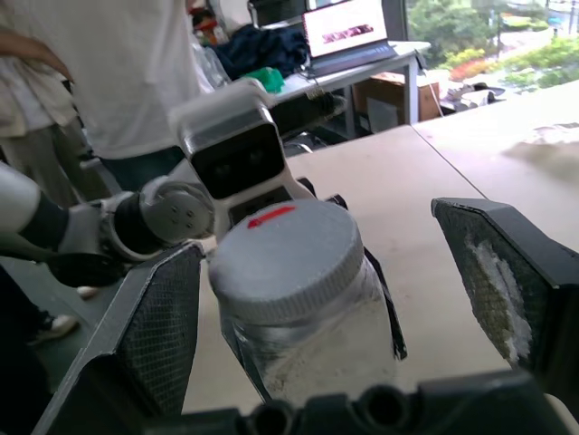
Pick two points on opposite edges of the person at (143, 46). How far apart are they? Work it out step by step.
Physical size: about 36.1 cm
Endpoints: (74, 94), (187, 17)
Apparent size = sqrt((187 - 74)^2 + (94 - 17)^2) = 137 px
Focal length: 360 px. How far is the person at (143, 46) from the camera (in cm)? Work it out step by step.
Depth = focal length * physical size / apparent size = 360 * 36.1 / 137 = 94.9 cm
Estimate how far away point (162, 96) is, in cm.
93.8
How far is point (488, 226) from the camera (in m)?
0.074
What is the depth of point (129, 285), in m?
0.074
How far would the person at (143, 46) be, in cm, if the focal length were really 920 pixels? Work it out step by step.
Depth = focal length * physical size / apparent size = 920 * 36.1 / 137 = 242.4 cm
